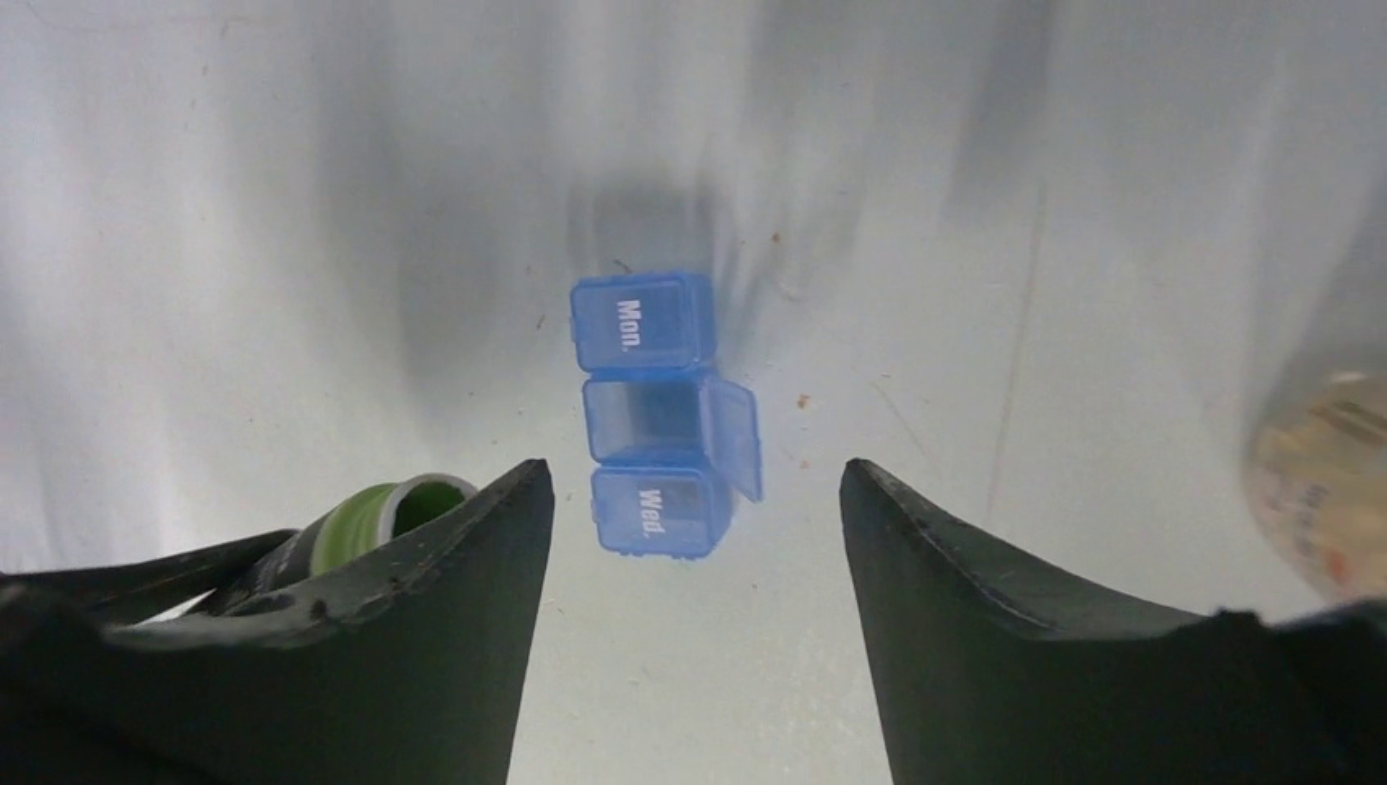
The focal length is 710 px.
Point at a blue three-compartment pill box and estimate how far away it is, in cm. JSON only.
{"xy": [671, 416], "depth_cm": 21.7}
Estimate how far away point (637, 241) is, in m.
0.223
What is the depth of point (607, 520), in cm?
21.9
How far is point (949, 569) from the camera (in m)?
0.088
